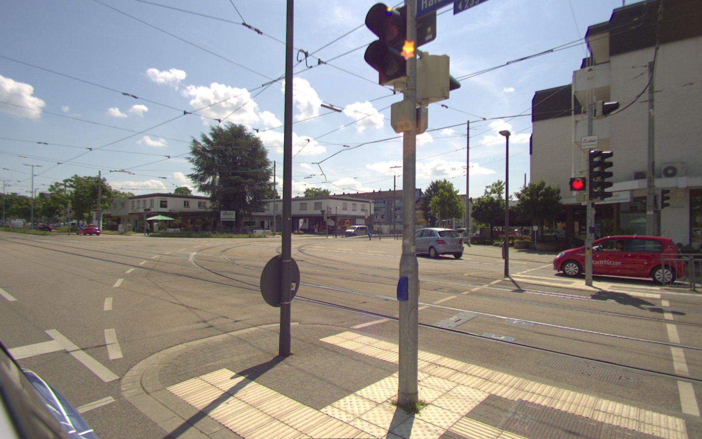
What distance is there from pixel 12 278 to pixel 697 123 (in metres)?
26.2

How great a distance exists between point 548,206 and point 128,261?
24.4 meters

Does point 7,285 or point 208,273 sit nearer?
point 7,285

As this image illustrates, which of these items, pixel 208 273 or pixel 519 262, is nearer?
pixel 208 273

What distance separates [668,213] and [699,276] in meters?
8.33

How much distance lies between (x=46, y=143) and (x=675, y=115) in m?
30.8

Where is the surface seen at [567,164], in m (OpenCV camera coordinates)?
(17.24, -4.09, 28.32)

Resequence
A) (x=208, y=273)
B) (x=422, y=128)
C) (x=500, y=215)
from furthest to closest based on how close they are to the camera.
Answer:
(x=500, y=215)
(x=208, y=273)
(x=422, y=128)

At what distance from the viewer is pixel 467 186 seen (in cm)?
3665

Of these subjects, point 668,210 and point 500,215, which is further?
point 500,215

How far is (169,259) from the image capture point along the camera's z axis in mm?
16433

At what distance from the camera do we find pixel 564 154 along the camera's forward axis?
93.4 feet

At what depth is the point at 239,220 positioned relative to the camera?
7273cm

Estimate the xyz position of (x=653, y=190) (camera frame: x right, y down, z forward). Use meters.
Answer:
(12.68, -1.12, 15.02)

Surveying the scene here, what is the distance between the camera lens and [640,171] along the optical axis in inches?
679

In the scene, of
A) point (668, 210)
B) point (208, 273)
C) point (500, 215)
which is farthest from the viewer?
point (500, 215)

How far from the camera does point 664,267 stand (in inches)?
432

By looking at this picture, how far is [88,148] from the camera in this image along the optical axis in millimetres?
19396

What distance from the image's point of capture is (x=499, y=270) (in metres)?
13.9

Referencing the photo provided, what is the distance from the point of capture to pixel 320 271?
12171 mm

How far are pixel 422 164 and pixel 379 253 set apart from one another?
1965 centimetres

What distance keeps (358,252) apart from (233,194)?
147ft

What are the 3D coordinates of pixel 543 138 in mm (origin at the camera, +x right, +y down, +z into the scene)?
(15918, -6218, 29344)
